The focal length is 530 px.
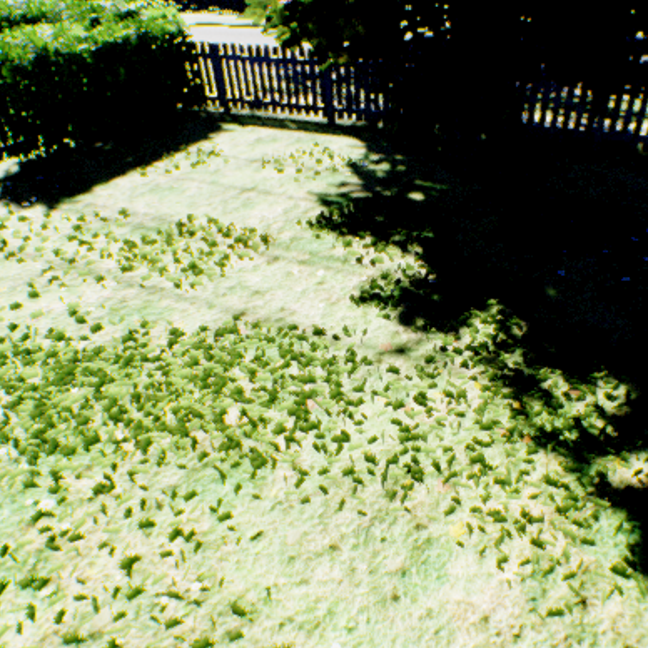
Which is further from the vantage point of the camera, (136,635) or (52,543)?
(52,543)

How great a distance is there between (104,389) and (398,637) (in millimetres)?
3030

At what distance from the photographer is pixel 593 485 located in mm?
3222

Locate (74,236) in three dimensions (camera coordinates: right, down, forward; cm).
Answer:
(-296, -104, 695)

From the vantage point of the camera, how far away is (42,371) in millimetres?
4818

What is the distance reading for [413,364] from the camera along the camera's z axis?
14.5 ft

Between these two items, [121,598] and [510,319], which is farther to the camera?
[510,319]

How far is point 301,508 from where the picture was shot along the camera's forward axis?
11.1ft

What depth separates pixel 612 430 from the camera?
11.8ft

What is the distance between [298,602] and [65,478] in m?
1.87

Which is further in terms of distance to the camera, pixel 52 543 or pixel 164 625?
pixel 52 543

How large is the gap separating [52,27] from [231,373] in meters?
8.34

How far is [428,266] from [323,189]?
2.73 metres

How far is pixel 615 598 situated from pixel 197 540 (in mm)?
2368

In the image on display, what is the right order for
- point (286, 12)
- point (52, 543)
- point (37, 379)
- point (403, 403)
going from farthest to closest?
point (286, 12), point (37, 379), point (403, 403), point (52, 543)

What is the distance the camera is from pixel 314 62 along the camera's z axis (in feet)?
34.0

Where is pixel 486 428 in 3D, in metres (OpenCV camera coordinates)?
(1.19, 0.76, 3.73)

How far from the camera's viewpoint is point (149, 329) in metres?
5.20

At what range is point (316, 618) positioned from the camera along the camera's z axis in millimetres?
2790

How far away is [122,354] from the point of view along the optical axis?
487 centimetres

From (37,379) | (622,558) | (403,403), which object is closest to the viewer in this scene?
(622,558)

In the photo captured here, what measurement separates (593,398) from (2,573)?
13.2 feet

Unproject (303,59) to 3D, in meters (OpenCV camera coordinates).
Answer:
(-0.32, -5.01, 10.47)
